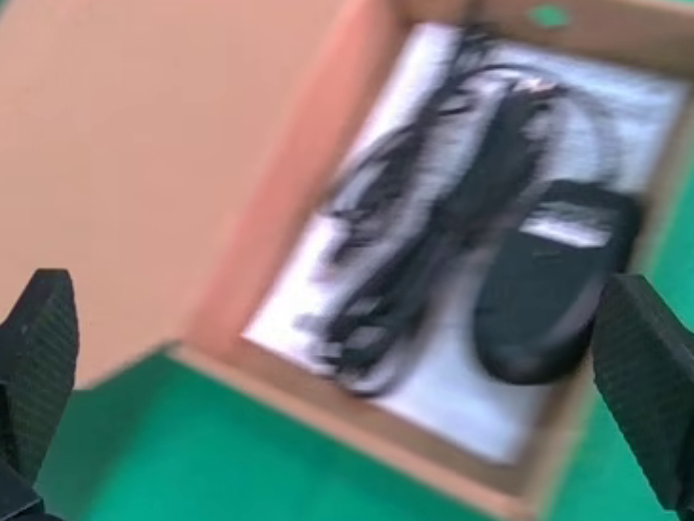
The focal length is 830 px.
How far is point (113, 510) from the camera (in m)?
0.422
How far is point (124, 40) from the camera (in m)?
0.476
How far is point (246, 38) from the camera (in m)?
0.444
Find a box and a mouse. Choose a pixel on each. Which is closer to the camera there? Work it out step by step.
Box: at (124, 151), depth ~ 44.5 cm
Mouse: at (565, 248), depth ~ 37.0 cm
Comparison: 37.0 < 44.5
Closer to the camera: mouse
